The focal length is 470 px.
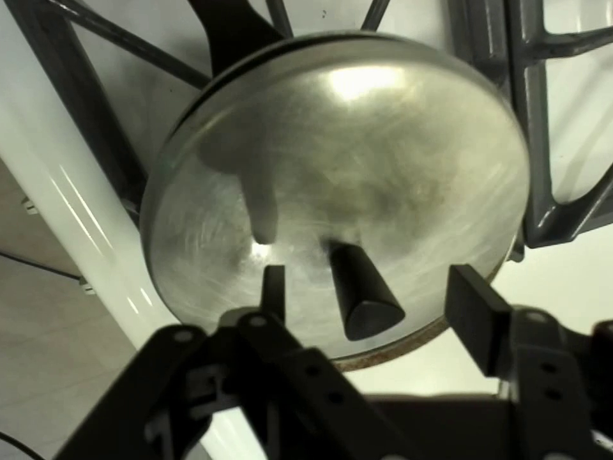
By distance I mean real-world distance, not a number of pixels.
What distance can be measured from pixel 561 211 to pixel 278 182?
0.749 feet

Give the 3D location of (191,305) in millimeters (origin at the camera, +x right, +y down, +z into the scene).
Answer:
(-44, 29, 178)

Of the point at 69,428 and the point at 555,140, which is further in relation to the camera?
the point at 69,428

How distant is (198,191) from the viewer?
0.151 m

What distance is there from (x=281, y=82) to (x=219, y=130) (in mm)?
23

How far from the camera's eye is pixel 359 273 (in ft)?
0.532

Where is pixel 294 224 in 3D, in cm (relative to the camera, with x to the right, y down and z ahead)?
(-0.4, -0.2, 16.6)

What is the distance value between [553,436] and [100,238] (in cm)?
26.0

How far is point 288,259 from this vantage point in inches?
6.85

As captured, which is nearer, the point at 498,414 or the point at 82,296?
the point at 498,414

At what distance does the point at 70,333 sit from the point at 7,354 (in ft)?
0.721

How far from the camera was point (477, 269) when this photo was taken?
19.3cm

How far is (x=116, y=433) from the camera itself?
0.274 feet

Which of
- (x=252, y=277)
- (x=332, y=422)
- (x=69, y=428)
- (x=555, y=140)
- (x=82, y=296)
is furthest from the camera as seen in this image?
(x=69, y=428)

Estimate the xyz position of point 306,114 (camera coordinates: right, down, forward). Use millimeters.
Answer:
(0, -35, 141)

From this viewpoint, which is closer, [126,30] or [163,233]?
[163,233]

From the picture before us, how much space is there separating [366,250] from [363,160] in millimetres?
39

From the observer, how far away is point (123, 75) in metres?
0.249

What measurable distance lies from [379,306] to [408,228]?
0.037 metres

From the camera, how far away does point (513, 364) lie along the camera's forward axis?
99 millimetres

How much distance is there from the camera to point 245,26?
17.2 centimetres

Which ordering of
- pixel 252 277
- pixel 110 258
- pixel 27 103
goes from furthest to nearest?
pixel 110 258 > pixel 27 103 > pixel 252 277

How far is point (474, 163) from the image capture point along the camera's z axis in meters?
0.165
